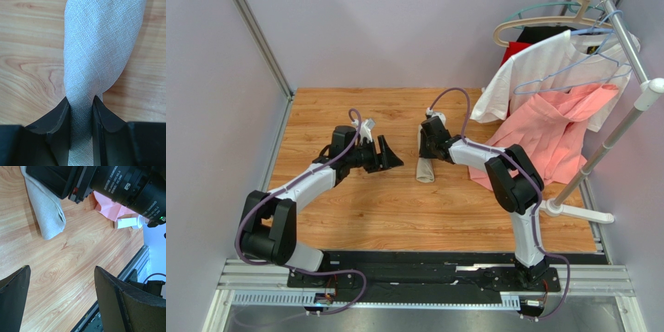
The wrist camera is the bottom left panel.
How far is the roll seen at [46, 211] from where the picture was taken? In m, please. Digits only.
0.239
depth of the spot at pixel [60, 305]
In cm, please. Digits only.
32.4
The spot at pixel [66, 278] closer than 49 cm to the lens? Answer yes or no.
Yes.
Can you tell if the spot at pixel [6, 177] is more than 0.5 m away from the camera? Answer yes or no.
No.
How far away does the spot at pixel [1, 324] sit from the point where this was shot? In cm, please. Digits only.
7.5
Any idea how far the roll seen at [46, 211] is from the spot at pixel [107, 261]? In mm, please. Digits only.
295
